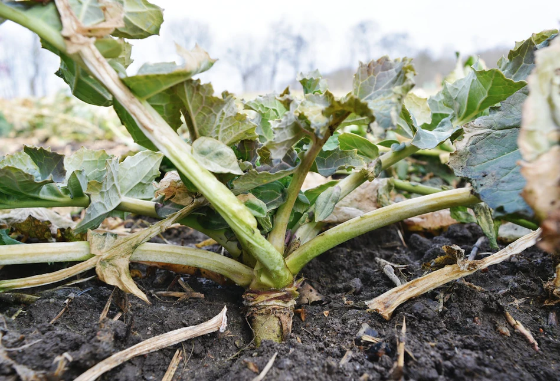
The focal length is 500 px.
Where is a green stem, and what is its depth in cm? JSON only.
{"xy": [167, 146], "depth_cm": 20.0}
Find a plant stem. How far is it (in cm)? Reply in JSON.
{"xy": [377, 223], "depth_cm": 24.5}
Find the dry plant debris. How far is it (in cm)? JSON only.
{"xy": [445, 277], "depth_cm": 24.2}
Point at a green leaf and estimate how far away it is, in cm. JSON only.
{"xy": [494, 157], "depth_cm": 21.9}
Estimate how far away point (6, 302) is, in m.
0.236
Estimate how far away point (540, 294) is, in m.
0.245
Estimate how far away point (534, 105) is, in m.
0.169
